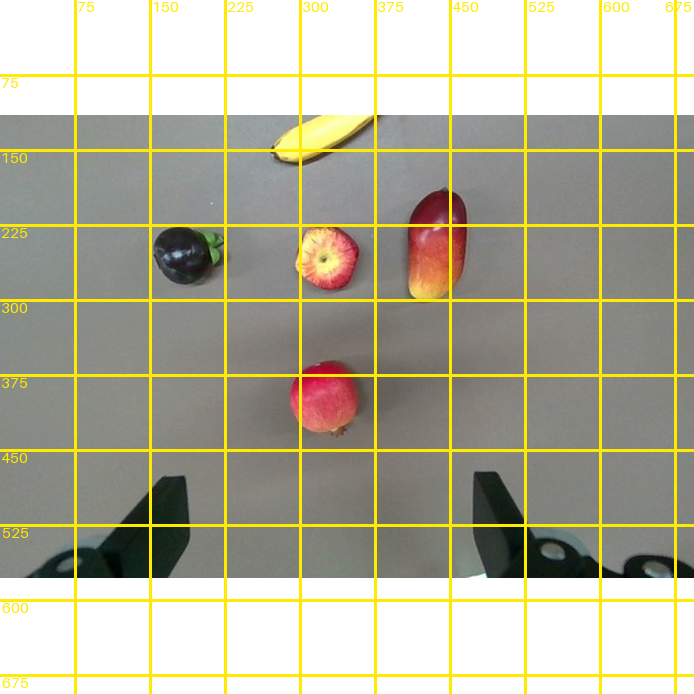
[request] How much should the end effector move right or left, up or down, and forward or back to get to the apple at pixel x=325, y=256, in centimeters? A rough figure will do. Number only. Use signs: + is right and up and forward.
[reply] -3, 8, 35
